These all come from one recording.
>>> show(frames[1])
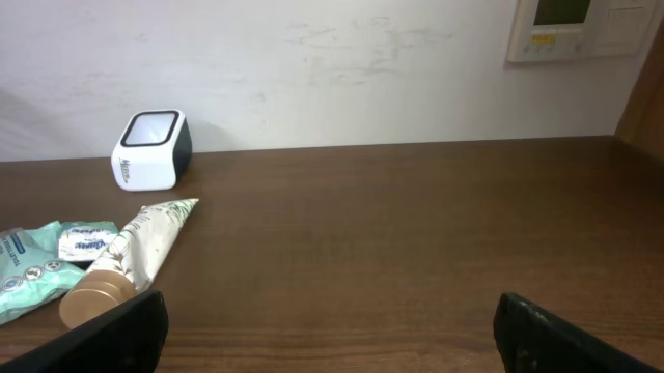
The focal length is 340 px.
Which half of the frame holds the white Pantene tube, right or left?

left

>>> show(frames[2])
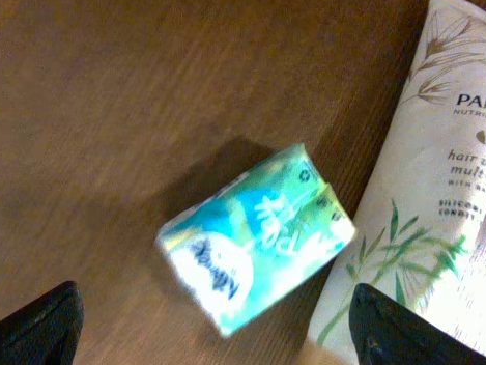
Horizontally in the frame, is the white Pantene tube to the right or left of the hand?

right

